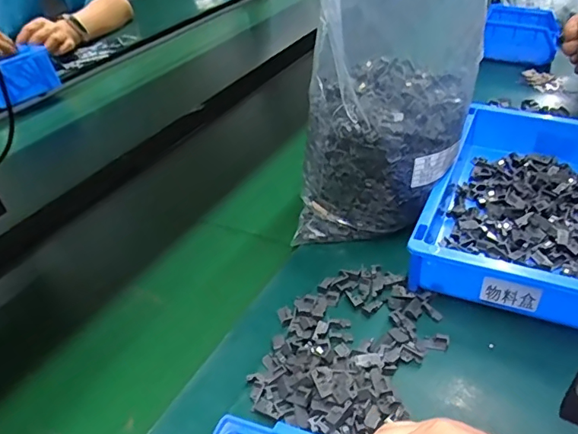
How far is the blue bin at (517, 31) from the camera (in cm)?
93.3
